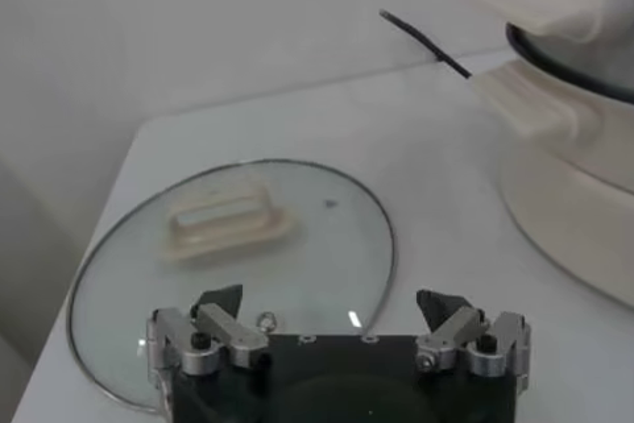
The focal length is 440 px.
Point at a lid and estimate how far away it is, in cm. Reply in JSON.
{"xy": [272, 225], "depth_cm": 35.9}
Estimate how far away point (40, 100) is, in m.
0.595
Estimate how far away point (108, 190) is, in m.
0.692
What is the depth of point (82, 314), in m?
0.351
